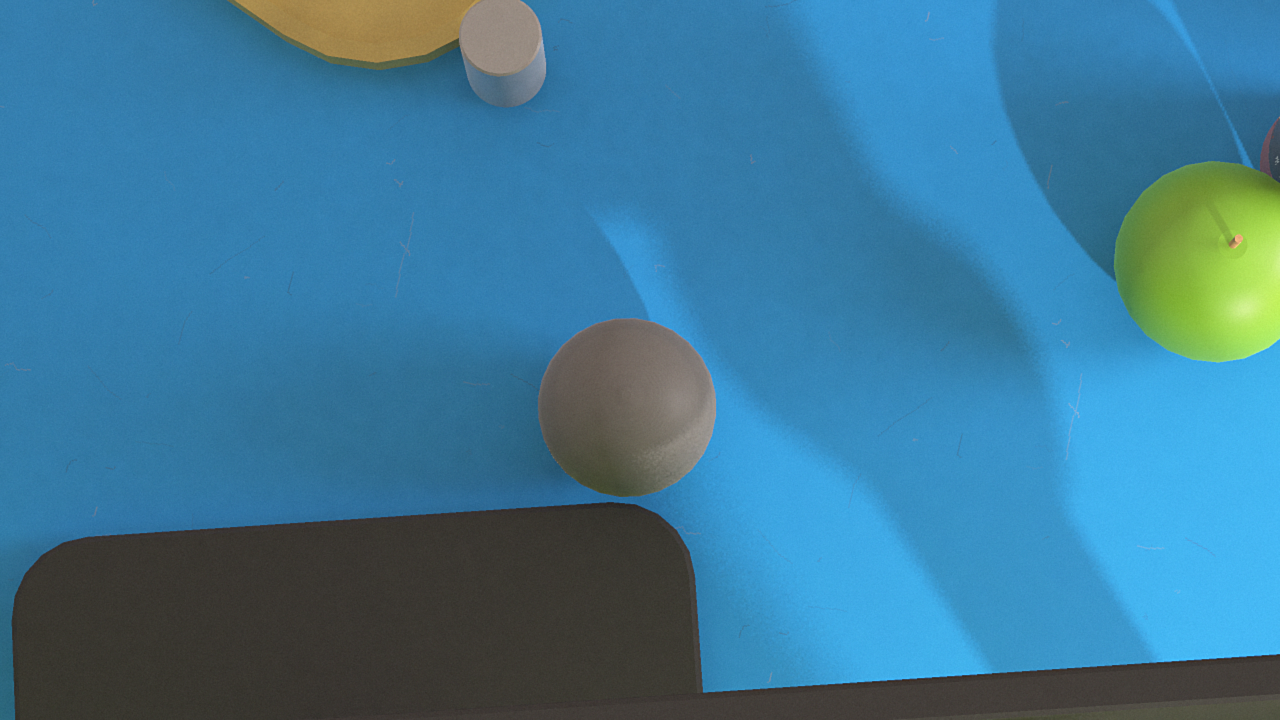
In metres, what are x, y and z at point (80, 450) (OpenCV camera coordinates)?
(-0.183, 0.030, 1.014)

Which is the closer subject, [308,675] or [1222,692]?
[1222,692]

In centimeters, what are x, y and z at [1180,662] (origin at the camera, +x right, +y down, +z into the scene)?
(9.8, 5.5, 56.1)

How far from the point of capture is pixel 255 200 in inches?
40.39

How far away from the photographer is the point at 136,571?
39.28 inches

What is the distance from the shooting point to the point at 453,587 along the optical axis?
997mm

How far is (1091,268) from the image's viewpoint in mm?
1021

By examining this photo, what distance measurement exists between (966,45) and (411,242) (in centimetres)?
19.5

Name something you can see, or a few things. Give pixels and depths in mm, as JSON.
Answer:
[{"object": "cylinder", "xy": [503, 51], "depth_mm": 987}]

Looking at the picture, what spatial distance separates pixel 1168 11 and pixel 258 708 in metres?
0.377

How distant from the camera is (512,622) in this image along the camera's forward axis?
995 mm

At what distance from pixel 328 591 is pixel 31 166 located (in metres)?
0.174

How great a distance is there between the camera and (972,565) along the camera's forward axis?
3.304 ft

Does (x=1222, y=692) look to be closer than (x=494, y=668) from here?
Yes

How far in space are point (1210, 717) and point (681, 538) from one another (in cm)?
35.3

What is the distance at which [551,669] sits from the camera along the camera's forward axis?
99.3 cm

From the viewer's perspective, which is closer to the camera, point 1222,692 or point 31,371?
point 1222,692

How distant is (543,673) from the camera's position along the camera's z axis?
992 mm
